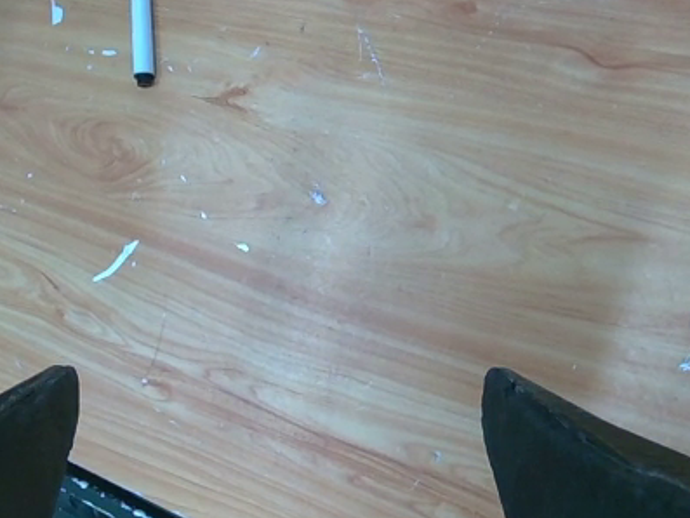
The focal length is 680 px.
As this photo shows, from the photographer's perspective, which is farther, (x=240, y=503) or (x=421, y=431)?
(x=240, y=503)

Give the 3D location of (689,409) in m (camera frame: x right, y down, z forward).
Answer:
(0.129, 0.057, 0.262)

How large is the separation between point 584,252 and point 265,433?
0.524 feet

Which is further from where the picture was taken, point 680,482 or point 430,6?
point 430,6

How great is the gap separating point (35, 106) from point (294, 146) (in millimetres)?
153

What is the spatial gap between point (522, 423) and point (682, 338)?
165mm

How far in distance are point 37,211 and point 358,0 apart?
0.198 meters

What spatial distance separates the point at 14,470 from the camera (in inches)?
4.30

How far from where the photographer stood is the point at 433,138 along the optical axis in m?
0.292

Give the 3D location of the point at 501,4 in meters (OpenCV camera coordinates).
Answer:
(0.063, -0.103, 0.285)

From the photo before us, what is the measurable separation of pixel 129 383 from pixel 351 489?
124 mm

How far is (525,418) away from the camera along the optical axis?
4.97 inches

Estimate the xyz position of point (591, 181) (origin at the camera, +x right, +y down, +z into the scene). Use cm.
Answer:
(9.5, -3.0, 27.4)

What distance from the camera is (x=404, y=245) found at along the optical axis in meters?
0.294

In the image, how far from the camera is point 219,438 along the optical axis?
318mm

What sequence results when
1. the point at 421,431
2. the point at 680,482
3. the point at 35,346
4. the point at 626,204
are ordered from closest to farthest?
the point at 680,482 < the point at 626,204 < the point at 421,431 < the point at 35,346

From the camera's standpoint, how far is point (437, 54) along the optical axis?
0.292 meters

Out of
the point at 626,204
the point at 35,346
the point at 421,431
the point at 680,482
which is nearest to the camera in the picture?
the point at 680,482

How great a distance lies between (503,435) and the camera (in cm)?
13.8

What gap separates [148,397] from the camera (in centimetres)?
32.9

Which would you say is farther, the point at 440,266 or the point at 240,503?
the point at 240,503

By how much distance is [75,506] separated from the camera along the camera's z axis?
342 millimetres

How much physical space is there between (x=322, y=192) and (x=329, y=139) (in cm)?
2.3
